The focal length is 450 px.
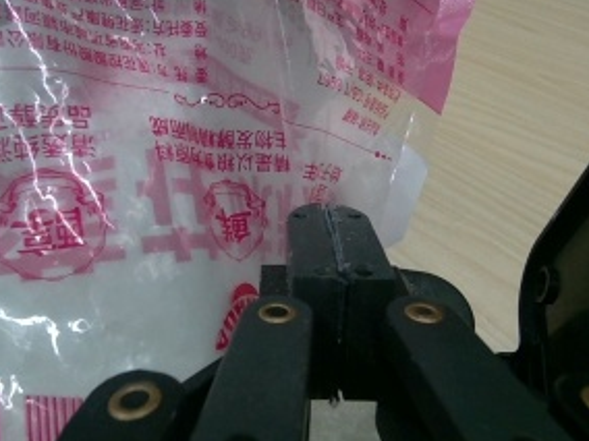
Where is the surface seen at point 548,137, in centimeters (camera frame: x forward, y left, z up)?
(29.6, -16.6, 5.4)

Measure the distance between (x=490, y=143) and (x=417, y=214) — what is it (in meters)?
0.080

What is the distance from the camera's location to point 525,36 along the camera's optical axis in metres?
0.375

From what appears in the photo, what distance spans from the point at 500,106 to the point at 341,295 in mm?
290

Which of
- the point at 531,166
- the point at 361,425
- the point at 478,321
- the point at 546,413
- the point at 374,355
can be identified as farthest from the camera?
the point at 531,166

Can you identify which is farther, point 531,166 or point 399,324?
point 531,166

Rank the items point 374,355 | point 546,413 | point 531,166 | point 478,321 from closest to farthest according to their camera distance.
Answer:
point 546,413 < point 374,355 < point 478,321 < point 531,166

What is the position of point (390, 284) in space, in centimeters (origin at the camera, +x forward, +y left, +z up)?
(8.4, -1.8, -1.2)

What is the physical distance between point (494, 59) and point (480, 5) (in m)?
0.091

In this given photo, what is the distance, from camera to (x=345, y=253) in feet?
0.306

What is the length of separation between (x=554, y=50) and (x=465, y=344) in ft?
1.236

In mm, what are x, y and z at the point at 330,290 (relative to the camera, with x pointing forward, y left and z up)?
(84, -7, -13)

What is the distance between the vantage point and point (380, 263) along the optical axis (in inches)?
3.50

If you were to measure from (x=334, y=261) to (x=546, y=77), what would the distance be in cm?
32.7

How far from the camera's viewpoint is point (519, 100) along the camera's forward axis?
323 millimetres

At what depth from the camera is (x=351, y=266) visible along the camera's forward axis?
0.088 metres

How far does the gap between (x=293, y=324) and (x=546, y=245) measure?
0.185 feet

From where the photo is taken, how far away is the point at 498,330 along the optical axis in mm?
217

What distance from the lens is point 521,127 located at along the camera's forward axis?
0.306 metres

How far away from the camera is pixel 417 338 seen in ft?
0.220

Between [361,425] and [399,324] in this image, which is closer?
[399,324]

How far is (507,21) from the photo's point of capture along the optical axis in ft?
1.292
